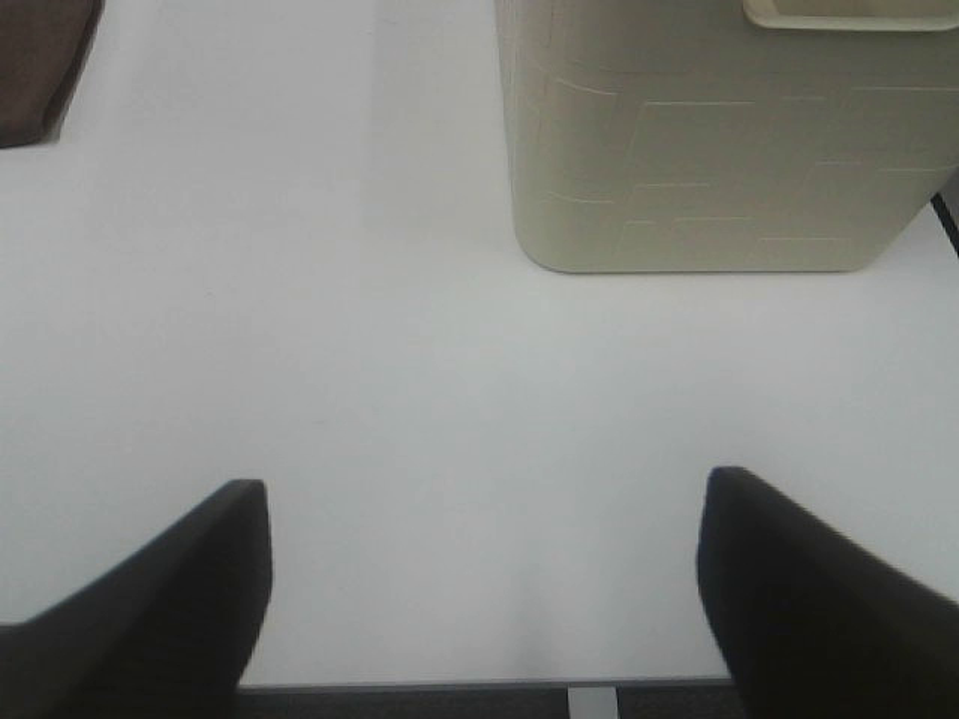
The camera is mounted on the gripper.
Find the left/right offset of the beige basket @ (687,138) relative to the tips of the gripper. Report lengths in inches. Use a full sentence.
The lateral move that lines the hand up with the beige basket @ (687,138) is 3.7 in right.
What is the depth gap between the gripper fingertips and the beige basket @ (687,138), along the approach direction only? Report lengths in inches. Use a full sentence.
The approach depth from the fingertips to the beige basket @ (687,138) is about 9.1 in.
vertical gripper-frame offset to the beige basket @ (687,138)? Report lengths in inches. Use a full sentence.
From the hand camera's perspective, the beige basket @ (687,138) is offset from the gripper centerline by 1.4 in up.
